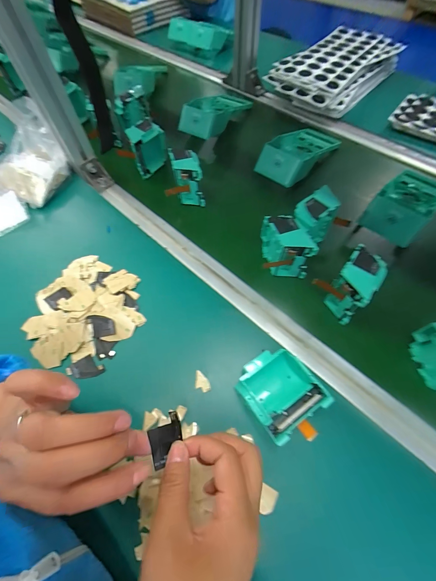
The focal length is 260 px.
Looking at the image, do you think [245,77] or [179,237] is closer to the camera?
[179,237]

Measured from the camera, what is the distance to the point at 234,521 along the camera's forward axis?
16.0cm

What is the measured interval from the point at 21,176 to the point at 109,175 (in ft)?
0.474

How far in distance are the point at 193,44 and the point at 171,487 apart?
3.287 feet

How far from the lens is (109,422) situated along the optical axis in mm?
162

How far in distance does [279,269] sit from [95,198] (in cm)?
35.3

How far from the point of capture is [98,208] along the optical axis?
46.4 centimetres

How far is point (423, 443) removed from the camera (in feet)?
0.902

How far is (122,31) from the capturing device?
0.893 metres

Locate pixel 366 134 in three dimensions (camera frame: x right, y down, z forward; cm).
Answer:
(30.9, -32.3, 54.0)

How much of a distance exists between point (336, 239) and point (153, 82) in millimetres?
631

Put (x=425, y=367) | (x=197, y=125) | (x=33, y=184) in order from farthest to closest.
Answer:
(x=197, y=125) > (x=33, y=184) > (x=425, y=367)

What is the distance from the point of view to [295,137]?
513 mm

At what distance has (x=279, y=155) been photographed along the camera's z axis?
43.9cm

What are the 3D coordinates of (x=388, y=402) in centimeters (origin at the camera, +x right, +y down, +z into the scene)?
(19.5, 12.8, 29.8)

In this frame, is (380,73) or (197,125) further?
(380,73)

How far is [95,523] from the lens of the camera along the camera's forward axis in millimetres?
252

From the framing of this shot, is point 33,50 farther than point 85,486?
Yes

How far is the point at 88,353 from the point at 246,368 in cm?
20.2

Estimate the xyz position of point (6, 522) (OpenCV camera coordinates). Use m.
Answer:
(-0.136, 0.149, 0.167)

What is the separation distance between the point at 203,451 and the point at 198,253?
0.277m

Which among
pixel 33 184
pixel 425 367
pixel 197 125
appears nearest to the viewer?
pixel 425 367

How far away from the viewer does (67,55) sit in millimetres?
723
